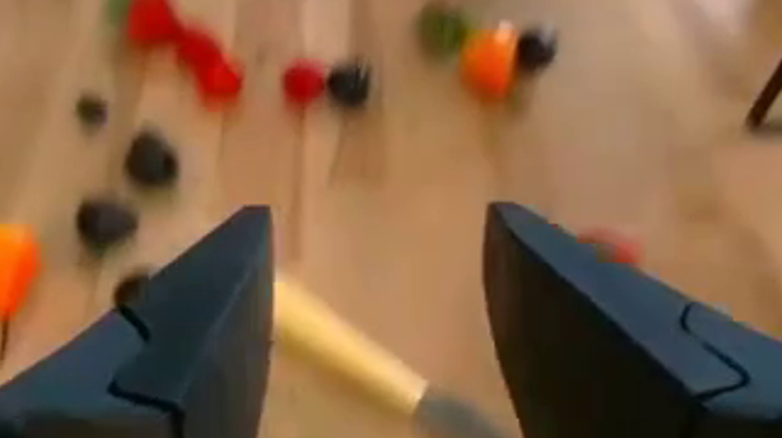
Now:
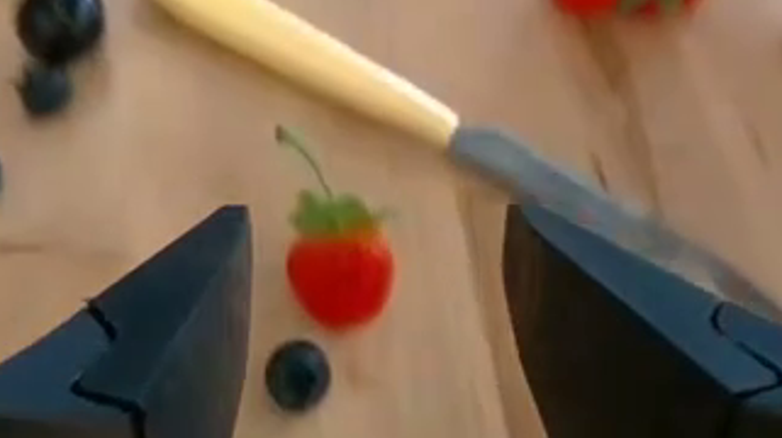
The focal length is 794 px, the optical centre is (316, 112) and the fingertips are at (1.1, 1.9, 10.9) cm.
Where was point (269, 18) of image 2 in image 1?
[292, 301]
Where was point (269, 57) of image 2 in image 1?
[293, 332]
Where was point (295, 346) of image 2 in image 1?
out of view
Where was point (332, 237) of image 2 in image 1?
out of view
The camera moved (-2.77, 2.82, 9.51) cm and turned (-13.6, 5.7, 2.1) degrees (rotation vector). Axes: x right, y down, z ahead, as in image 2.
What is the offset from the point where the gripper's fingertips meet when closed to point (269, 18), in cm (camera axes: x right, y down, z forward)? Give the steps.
Match in image 1: (292, 301)
Lens distortion: small
Without the rotation = (292, 301) rotated by (13.6, -5.7, -2.1) degrees = (217, 112)
Shift in y = 112 − 18 = 94 px
Pixels from centre = 112 − 112 = 0 px
Depth = (focal length × move down − pixels from centre × move ahead) / shift = (794 × 2.82 − 0 × 9.51) / 94 = (2239.08 − 0) / 94 = 2239.08 / 94 = 23.8 cm
Right of the camera = (x − centre x) × depth / focal length = (269 − 316) × 23.8 / 794 = -1.4 cm
Down from the camera = (y − centre y) × depth / focal length = (18 − 112) × 23.8 / 794 = -2.8 cm
From the fingertips = (right, down, depth) − fingertips = (-1.4, -2.8, 23.8) − (1.1, 1.9, 10.9) = (-2.5, -4.7, 12.9) cm
Would the fingertips close on that exact spot? no
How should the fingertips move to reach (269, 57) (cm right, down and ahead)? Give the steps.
Match in image 1: (293, 332)
Lens distortion: small
Without the rotation = (293, 332) rotated by (13.6, -5.7, -2.1) degrees = (220, 141)
Shift in y = 141 − 57 = 84 px
Pixels from centre = 141 − 112 = 29 px
Depth = (focal length × move down − pixels from centre × move ahead) / shift = (794 × 2.82 − 29 × 9.51) / 84 = (2239.08 − 275.79) / 84 = 1963.29 / 84 = 23.4 cm
Right of the camera = (x − centre x) × depth / focal length = (269 − 316) × 23.4 / 794 = -1.4 cm
Down from the camera = (y − centre y) × depth / focal length = (57 − 112) × 23.4 / 794 = -1.6 cm
From the fingertips = (right, down, depth) − fingertips = (-1.4, -1.6, 23.4) − (1.1, 1.9, 10.9) = (-2.5, -3.5, 12.5) cm
Would the fingertips close on that exact spot? no
